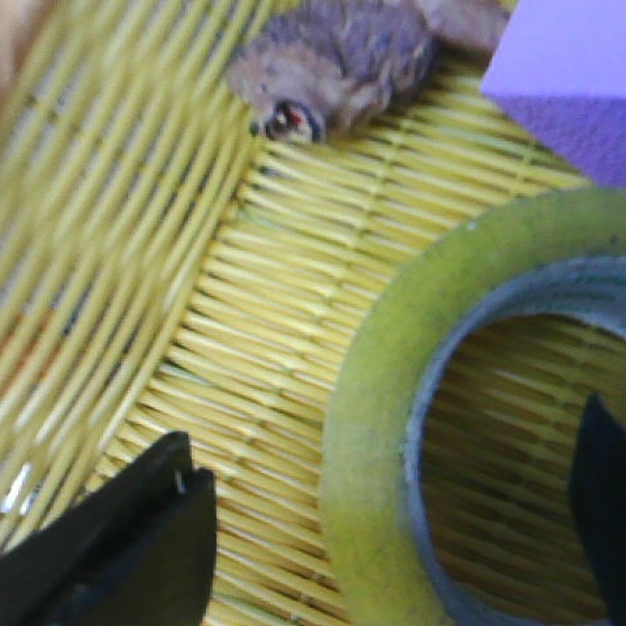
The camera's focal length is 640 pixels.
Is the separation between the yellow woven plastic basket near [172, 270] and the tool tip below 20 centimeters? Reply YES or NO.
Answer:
YES
